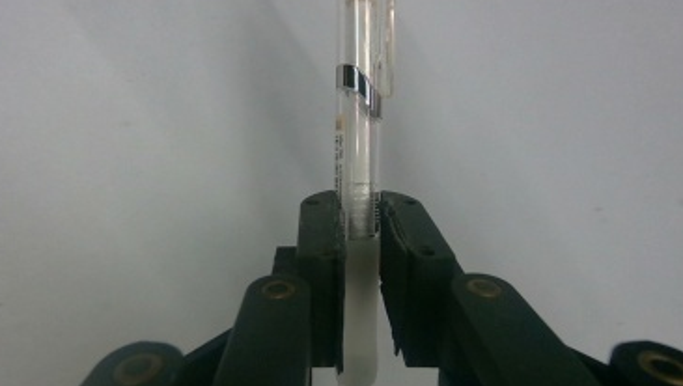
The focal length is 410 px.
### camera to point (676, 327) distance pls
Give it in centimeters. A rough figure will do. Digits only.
19

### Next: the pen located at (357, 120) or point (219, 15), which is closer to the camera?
pen located at (357, 120)

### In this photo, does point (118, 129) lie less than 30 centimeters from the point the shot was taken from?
yes

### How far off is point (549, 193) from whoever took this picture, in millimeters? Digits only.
174

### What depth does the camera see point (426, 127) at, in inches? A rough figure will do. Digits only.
6

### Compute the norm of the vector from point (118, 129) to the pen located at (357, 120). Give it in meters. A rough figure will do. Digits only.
0.09

